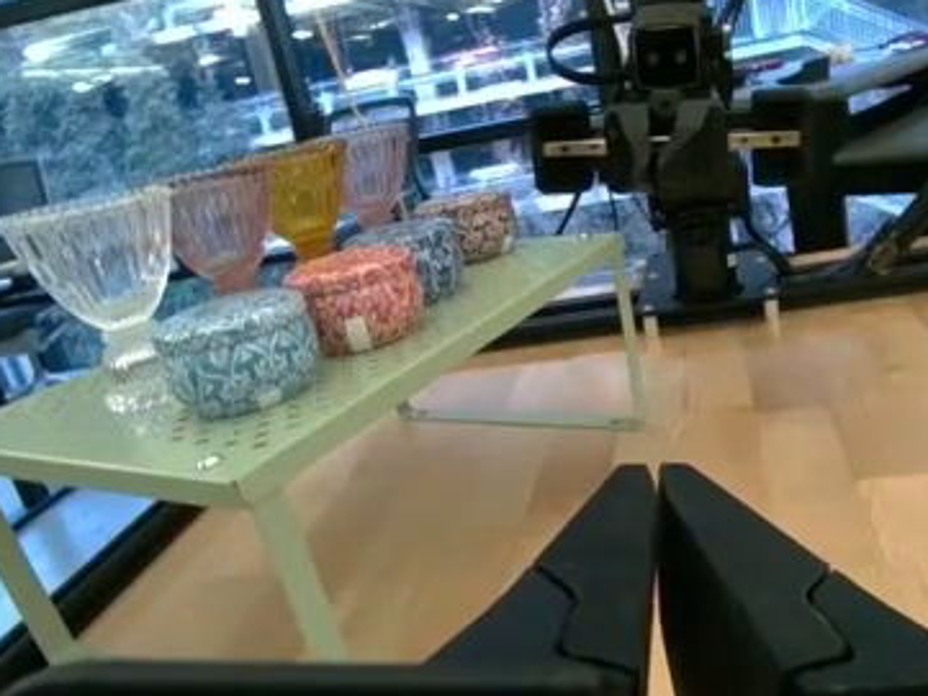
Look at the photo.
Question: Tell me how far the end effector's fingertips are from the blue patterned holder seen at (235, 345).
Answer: 25.8 centimetres.

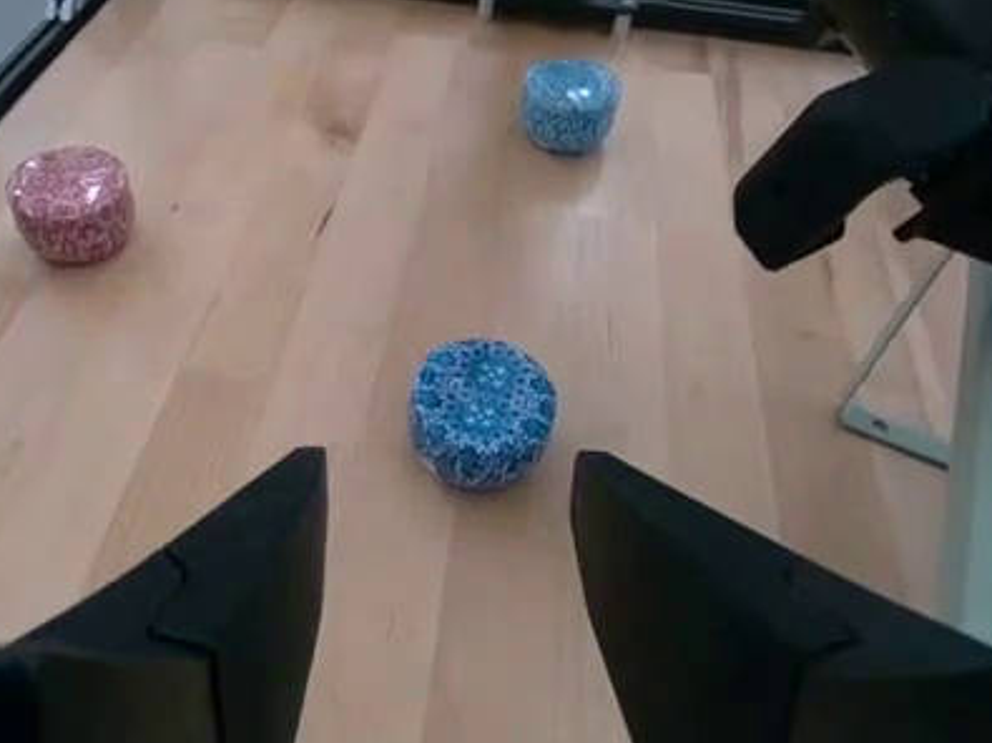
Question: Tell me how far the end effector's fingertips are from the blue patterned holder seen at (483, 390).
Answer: 23.8 centimetres.

